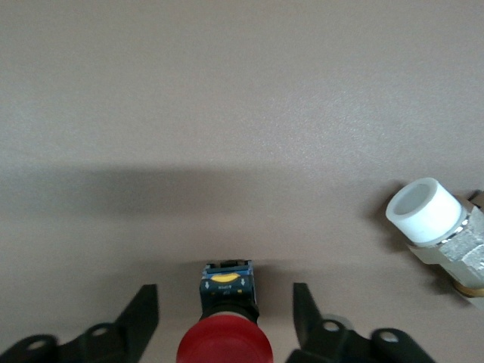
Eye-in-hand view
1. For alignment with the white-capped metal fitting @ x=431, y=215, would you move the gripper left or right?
My answer: right.
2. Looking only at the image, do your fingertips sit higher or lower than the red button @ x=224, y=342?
In the image, the fingertips appear higher than the red button @ x=224, y=342.
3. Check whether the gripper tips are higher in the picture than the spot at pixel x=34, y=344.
Yes.
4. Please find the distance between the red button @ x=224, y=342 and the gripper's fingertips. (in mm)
Around 55 mm to the red button @ x=224, y=342.
